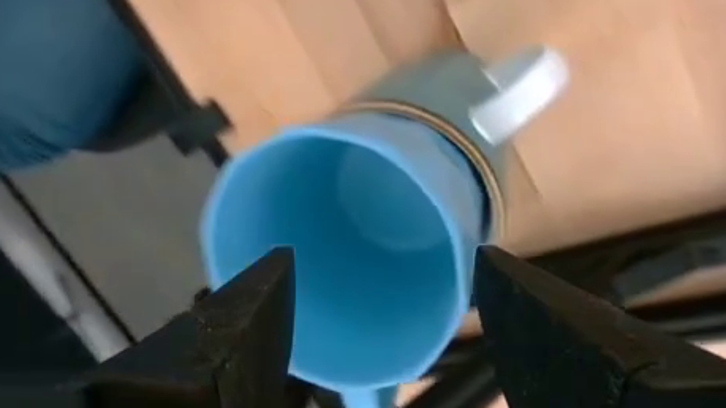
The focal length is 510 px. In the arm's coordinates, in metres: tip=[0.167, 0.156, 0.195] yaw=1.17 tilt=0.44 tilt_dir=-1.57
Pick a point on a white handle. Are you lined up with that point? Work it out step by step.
White handle: at (522, 86)
Spot straight below the gripper: (484, 97)
Error right in the image ≈ 0.013 m
Error up in the image ≈ 0.007 m
Image right, in the arm's axes = (cos(yaw), sin(yaw)) = (cos(1.17), sin(1.17)) = (0.390, 0.921)
Image up, in the arm's axes = (-sin(yaw), cos(yaw)) = (-0.921, 0.390)
Move = error right · image right + error up · image up = 0.013 · (0.390, 0.921) + 0.007 · (-0.921, 0.390) = (-0.001, 0.015) m
Goal = tip + move = (0.167, 0.156) + (-0.001, 0.015) = (0.166, 0.171) m
Length of the move = √((-0.001)² + 0.015²) = 0.015 m
Lined up (within 0.02 m)? 0.015 < 0.02, so yes
